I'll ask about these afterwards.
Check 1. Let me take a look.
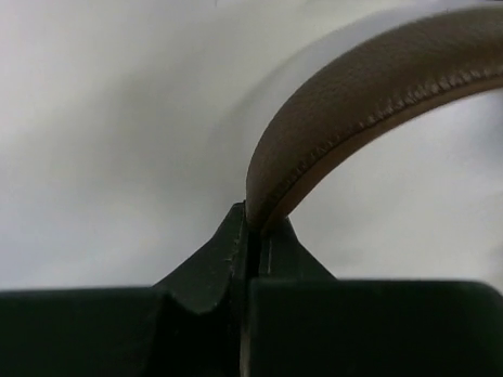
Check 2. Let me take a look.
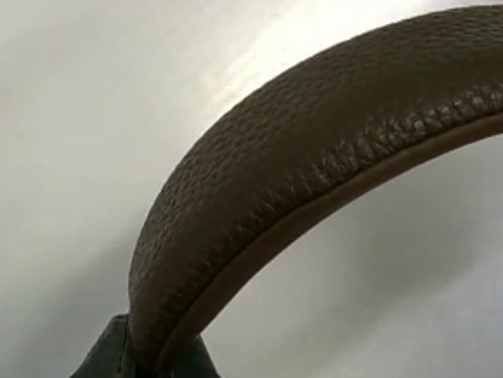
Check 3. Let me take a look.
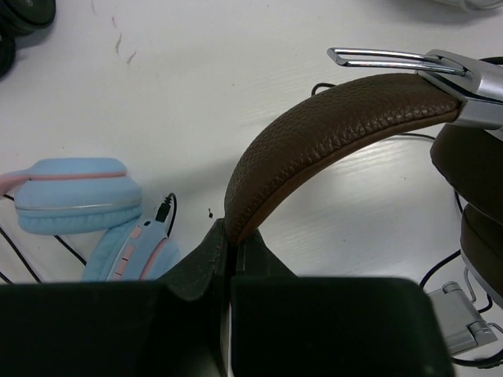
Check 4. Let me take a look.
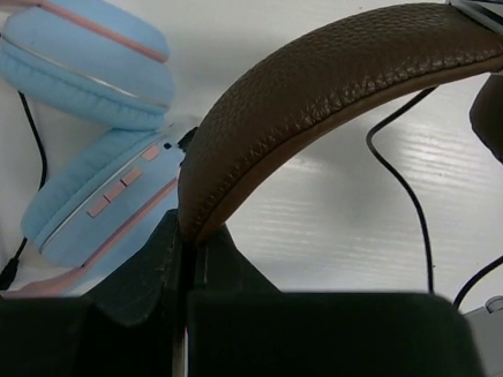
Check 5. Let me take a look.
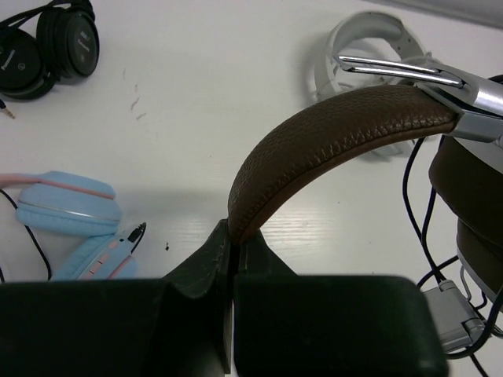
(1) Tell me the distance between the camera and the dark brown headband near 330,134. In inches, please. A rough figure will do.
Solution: 4
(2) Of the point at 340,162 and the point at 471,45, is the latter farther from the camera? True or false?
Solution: true
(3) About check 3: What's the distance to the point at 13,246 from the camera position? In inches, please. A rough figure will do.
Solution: 11
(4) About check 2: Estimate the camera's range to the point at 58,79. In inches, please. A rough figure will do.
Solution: 11
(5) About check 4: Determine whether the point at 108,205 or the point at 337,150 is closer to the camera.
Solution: point at 108,205
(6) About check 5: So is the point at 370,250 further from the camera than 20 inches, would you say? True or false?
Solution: false
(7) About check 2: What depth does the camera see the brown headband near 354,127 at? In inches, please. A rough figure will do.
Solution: 4
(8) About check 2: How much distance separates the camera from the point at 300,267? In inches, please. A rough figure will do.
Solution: 11
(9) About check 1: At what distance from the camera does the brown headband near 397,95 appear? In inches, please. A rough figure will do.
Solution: 4
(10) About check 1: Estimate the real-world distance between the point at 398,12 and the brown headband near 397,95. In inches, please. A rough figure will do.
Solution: 2
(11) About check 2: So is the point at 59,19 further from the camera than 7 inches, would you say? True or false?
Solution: true
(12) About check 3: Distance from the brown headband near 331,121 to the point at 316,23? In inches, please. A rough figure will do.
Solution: 10
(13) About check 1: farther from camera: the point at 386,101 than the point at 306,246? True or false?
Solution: false
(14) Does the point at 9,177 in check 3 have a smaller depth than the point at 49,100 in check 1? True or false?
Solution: false
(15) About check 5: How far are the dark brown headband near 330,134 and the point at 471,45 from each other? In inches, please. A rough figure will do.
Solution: 27
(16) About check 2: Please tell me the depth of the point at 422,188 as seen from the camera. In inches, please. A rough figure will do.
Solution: 11
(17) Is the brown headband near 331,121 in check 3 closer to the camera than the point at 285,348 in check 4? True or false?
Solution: false
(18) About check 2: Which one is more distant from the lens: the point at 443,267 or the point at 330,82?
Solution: point at 443,267
